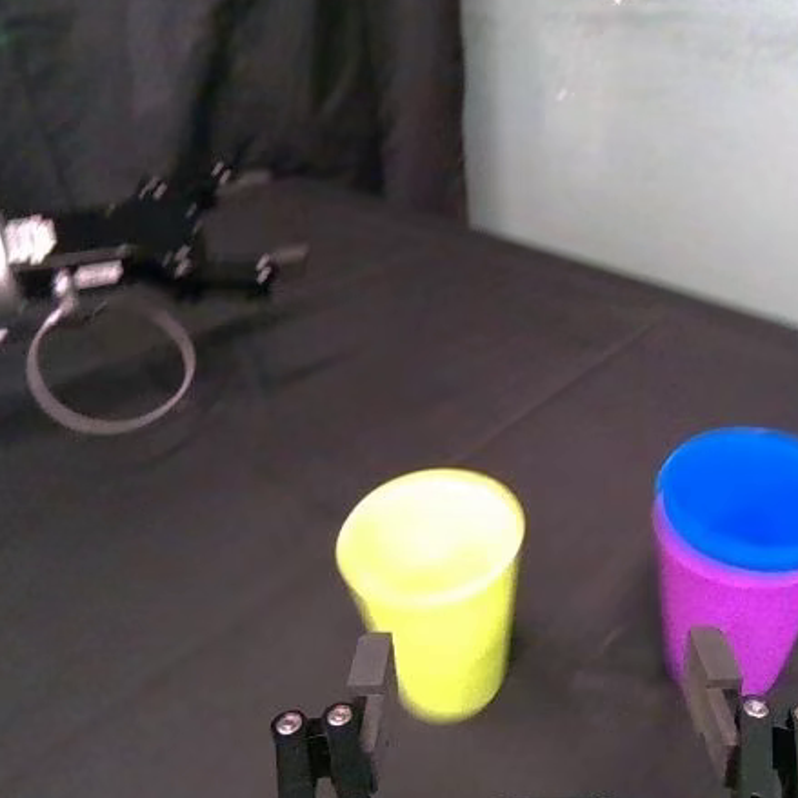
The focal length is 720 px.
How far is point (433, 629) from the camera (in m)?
0.237
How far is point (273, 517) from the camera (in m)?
0.386
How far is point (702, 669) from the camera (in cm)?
16.2
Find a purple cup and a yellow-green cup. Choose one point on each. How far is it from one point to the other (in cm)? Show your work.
Purple cup: pixel (760, 608), depth ≈ 23.6 cm
Yellow-green cup: pixel (448, 631), depth ≈ 24.0 cm
Offset across the image ≈ 10.4 cm
Depth offset = 24.0 - 23.6 = 0.4 cm
Straight-line distance = √(offset across the image² + depth offset²) = √(10.4² + 0.4²) = 10.4 cm
